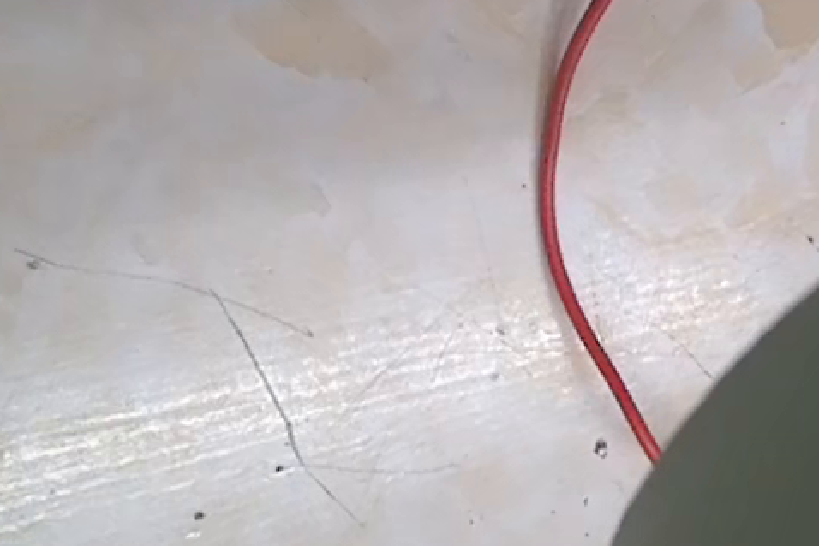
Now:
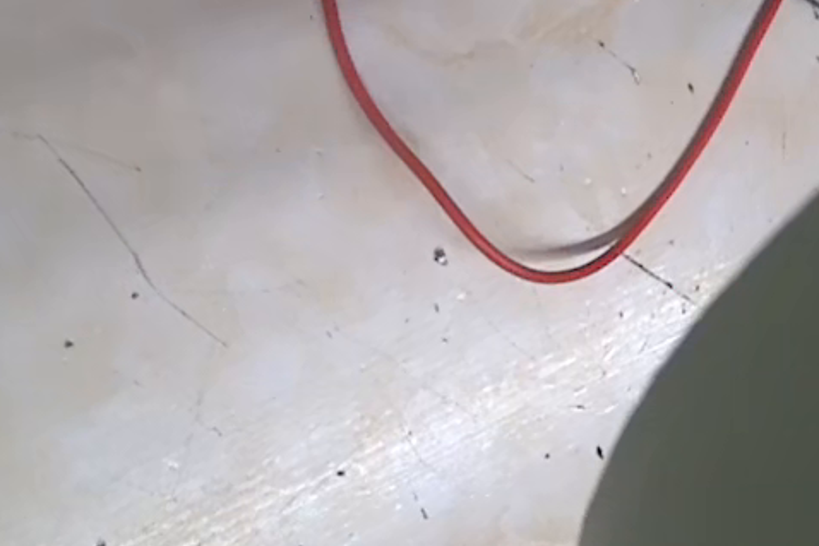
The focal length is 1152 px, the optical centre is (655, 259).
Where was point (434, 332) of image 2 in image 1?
[578, 527]
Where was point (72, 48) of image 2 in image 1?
[265, 198]
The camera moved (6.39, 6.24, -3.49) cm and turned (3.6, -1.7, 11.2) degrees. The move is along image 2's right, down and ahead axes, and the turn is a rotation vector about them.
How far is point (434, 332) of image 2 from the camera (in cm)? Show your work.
Same point in image 1: (578, 527)
Lens distortion: small, but non-square pixels can throw off triangulation
Depth by eye ≈ 31.6 cm
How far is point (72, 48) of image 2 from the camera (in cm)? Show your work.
Same point in image 1: (265, 198)
Lens distortion: small, but non-square pixels can throw off triangulation
Depth by eye ≈ 26.3 cm
